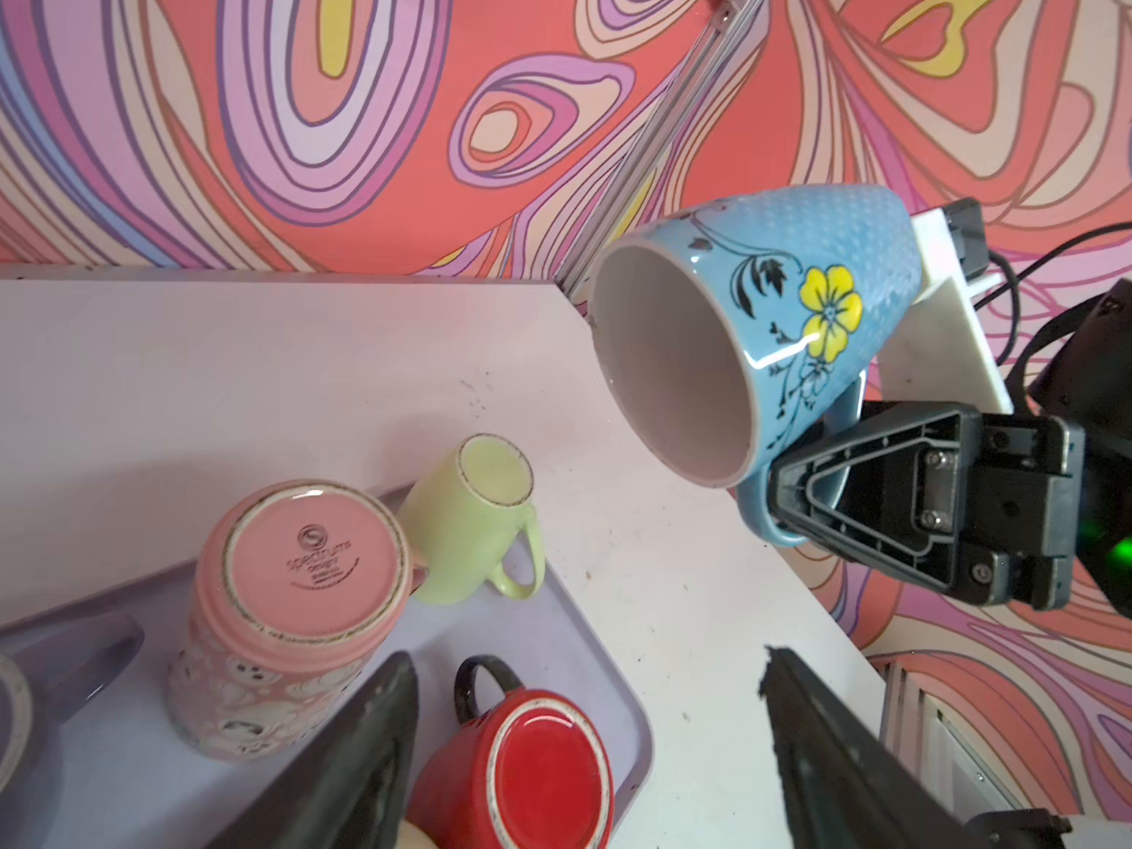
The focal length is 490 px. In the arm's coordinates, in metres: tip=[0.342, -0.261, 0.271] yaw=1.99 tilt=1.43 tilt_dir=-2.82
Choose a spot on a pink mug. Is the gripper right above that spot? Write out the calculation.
Pink mug: at (305, 560)
Going straight down, the gripper lands: below the image
Offset right in the image ≈ -0.056 m
Offset up in the image ≈ 0.093 m
Image right, in the arm's axes = (cos(yaw), sin(yaw)) = (cos(1.99), sin(1.99)) = (-0.407, 0.913)
Image up, in the arm's axes = (-sin(yaw), cos(yaw)) = (-0.913, -0.407)
Move = offset right × image right + offset up × image up = -0.056 × (-0.407, 0.913) + 0.093 × (-0.913, -0.407) = (-0.062, -0.089) m
Goal = tip + move = (0.342, -0.261) + (-0.062, -0.089) = (0.280, -0.350) m
Length of the move = √((-0.062)² + (-0.089)²) = 0.108 m
Lined up (within 0.02 m)? 0.108 ≥ 0.02, so no
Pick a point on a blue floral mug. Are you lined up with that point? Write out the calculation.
Blue floral mug: at (745, 305)
Going straight down, the gripper lands: below the image
Offset right in the image ≈ 0.012 m
Offset up in the image ≈ 0.068 m
Image right, in the arm's axes = (cos(yaw), sin(yaw)) = (cos(1.99), sin(1.99)) = (-0.407, 0.913)
Image up, in the arm's axes = (-sin(yaw), cos(yaw)) = (-0.913, -0.407)
Move = offset right × image right + offset up × image up = 0.012 × (-0.407, 0.913) + 0.068 × (-0.913, -0.407) = (-0.067, -0.017) m
Goal = tip + move = (0.342, -0.261) + (-0.067, -0.017) = (0.275, -0.278) m
Length of the move = √((-0.067)² + (-0.017)²) = 0.069 m
Lined up (within 0.02 m)? 0.069 ≥ 0.02, so no
